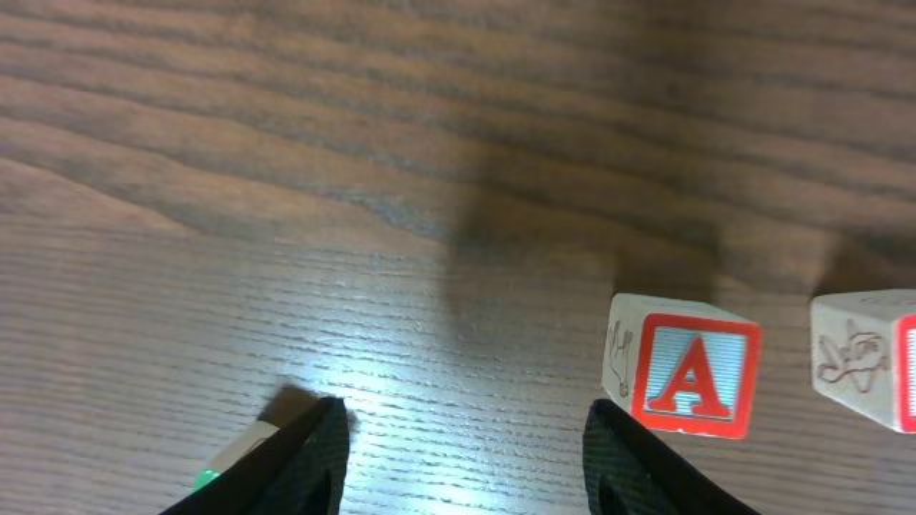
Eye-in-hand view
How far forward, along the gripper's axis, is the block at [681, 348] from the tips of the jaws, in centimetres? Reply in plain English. Moving straight along its axis, the tool tip reaches the level of the block at [681, 348] after 2.0 centimetres.
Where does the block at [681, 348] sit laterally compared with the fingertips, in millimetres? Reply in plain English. I need to move sideways to line up with the block at [681, 348], and the move is 54 millimetres right.
